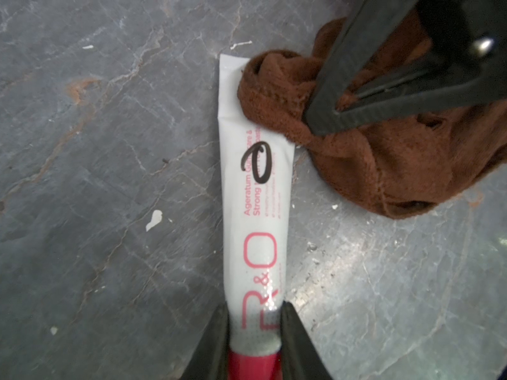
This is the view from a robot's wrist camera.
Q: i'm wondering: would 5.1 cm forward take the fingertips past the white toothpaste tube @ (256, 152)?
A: yes
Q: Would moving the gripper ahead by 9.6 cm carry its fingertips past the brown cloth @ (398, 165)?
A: yes
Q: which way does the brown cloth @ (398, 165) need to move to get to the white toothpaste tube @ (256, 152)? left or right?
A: left
